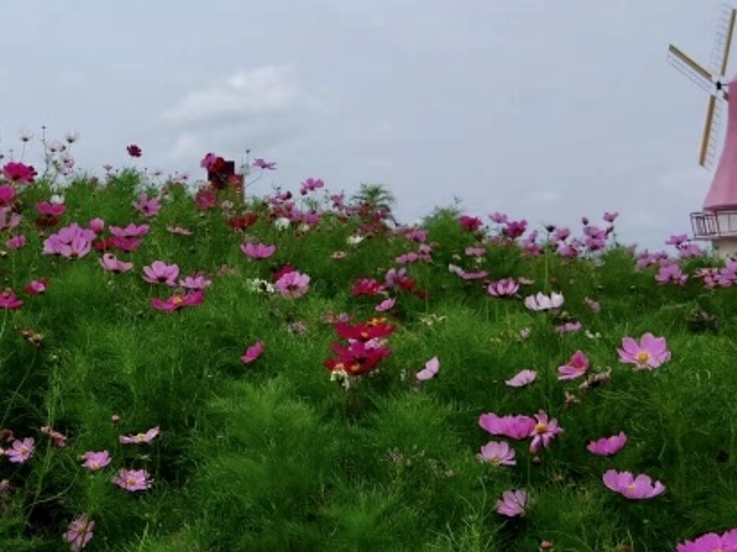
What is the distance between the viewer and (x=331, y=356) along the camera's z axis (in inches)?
128

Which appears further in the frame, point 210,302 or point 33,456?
point 210,302

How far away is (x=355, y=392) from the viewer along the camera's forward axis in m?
3.31

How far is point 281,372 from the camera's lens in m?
3.39

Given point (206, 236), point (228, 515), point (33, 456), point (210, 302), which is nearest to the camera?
point (228, 515)

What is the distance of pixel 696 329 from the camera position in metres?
5.40

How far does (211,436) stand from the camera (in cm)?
305

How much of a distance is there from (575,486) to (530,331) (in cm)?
109

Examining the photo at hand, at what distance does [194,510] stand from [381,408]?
595 millimetres

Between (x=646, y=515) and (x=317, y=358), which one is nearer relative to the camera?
(x=646, y=515)

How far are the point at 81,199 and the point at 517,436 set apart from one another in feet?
11.0

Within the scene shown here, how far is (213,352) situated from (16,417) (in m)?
0.63

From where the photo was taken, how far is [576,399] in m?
3.21

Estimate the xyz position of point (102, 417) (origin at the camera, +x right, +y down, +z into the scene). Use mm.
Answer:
(-720, 386, 3101)

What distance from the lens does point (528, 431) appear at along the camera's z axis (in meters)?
2.81

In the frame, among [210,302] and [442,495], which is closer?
[442,495]

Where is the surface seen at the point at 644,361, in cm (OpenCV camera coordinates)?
(72, 23, 326)

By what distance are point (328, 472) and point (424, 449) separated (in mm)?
278

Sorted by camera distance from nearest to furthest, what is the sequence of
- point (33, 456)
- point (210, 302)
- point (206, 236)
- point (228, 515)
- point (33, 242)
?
1. point (228, 515)
2. point (33, 456)
3. point (210, 302)
4. point (33, 242)
5. point (206, 236)

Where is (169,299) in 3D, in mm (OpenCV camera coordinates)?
(-678, 81, 3916)

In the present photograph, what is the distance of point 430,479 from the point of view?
2787 mm

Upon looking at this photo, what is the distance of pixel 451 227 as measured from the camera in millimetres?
6404

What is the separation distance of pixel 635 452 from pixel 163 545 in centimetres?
127
